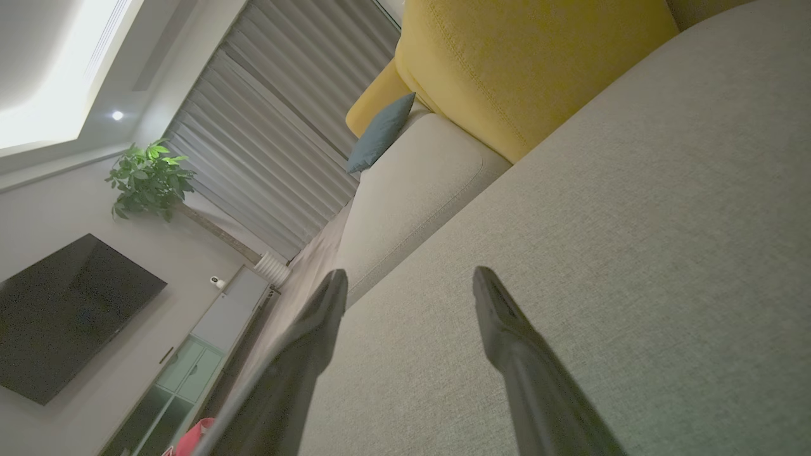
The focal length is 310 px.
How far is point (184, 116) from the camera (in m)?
3.50
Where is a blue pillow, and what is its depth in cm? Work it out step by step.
Pixel: (378, 137)
Opposite edges: (354, 171), (407, 95)
Span in pixels = √((407 - 354)² + (171 - 95)²) = 93 px
Physical span ≈ 51.1 cm
Depth = focal length · physical span / span in pixels = 310 · 51.1 / 93 = 170.3 cm
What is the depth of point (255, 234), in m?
4.19
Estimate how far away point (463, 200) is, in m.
0.63
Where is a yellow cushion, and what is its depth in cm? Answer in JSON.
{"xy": [505, 62], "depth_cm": 46.9}
